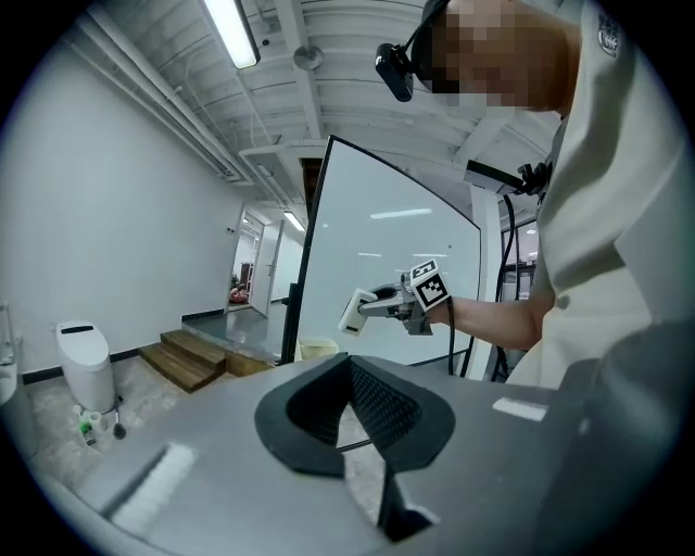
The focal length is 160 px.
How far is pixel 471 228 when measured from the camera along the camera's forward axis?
3.082 ft

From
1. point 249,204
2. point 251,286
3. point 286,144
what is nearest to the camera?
point 286,144

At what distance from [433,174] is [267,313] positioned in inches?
142.26

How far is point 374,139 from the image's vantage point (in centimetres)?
151.8

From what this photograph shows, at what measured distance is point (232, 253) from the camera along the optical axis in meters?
2.69

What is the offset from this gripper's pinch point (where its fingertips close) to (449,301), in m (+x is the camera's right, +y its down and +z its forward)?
(0.212, 0.003, 0.210)

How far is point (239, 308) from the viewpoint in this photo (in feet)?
9.71

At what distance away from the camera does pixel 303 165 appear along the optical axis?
196.9cm

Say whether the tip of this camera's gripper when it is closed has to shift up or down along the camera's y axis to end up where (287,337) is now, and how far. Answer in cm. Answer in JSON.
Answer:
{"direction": "down", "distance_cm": 13.3}

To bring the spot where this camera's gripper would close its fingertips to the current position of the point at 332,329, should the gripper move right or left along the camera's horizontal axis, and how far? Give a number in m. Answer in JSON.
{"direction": "left", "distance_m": 0.055}

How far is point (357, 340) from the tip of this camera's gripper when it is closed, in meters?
0.49

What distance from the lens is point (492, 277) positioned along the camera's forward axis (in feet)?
4.51

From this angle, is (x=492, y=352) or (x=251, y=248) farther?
(x=251, y=248)

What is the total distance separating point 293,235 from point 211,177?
2058mm

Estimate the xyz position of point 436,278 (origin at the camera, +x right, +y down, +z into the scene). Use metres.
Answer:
(0.164, 0.006, 0.282)

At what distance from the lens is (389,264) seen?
2.048ft

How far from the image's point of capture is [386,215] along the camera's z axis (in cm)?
61.8

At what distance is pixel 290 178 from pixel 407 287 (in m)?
2.66

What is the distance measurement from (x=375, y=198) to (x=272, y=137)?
2.10 m

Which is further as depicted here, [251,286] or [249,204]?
[251,286]

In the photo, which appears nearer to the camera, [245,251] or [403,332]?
[403,332]

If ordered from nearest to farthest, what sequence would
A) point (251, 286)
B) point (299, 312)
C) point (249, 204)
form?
point (299, 312)
point (249, 204)
point (251, 286)

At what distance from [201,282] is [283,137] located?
93.60 inches

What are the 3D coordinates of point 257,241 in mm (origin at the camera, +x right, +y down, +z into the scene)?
(-2093, -799, 3538)

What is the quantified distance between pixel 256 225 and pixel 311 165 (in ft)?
7.24

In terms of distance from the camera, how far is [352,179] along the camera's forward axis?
55.5cm

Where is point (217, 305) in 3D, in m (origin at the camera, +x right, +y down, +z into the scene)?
(-2.239, 0.523, 2.390)
